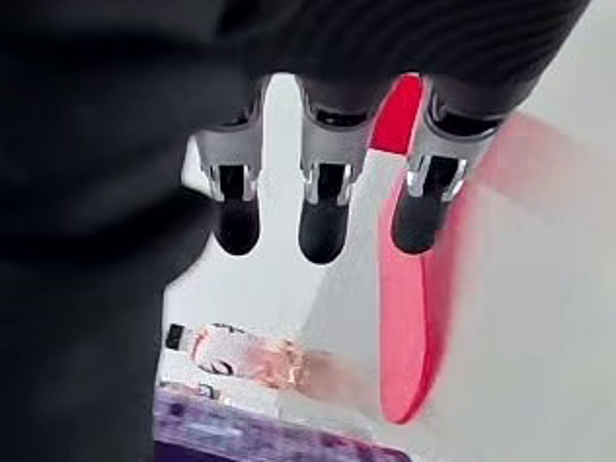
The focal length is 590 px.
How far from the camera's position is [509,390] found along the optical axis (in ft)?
0.68

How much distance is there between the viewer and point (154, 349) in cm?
5.9

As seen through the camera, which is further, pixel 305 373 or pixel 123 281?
pixel 305 373

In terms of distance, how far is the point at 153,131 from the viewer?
2.02 inches

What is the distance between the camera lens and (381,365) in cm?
33.5

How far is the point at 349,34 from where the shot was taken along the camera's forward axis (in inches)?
3.17

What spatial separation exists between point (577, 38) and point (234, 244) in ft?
0.53

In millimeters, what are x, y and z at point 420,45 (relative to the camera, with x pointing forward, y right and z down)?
(85, 14, -23)

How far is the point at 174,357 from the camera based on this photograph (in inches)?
23.42

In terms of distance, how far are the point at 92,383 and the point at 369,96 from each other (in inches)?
3.61

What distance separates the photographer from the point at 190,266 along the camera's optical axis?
59 millimetres

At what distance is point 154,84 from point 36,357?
0.03 metres

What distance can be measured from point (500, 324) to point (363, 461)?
133 millimetres

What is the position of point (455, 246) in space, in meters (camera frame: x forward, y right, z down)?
(0.301, 0.070, 0.009)

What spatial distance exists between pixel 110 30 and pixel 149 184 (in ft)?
0.04

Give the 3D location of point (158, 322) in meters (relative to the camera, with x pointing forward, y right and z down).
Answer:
(0.059, -0.015, 0.009)

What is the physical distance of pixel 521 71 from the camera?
9.6 cm

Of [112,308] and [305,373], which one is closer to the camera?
[112,308]

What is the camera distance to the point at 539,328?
0.20 m

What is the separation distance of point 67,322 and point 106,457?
0.69 inches
